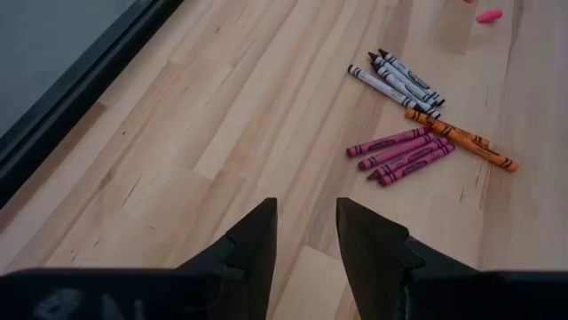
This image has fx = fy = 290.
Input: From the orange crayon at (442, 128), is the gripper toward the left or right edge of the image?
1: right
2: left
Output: 2
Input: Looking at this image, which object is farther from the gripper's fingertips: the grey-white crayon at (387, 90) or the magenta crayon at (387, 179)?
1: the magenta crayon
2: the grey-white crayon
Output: 2
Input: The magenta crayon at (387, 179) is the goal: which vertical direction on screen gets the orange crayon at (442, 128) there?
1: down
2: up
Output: 1
